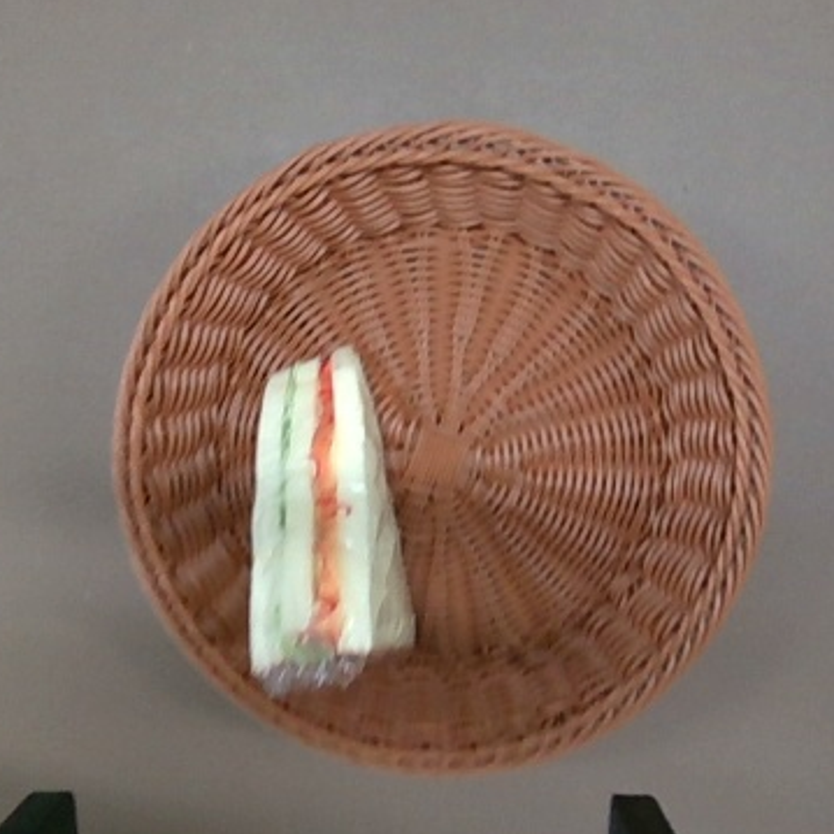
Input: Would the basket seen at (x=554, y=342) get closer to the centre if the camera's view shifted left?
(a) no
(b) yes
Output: a
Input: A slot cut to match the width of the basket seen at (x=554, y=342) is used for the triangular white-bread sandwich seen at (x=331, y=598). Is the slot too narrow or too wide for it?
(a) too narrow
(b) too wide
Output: b
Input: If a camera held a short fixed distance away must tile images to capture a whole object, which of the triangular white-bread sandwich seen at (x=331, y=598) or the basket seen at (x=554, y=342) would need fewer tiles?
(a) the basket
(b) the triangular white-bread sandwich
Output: b
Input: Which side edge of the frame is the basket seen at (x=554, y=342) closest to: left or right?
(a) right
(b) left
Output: a
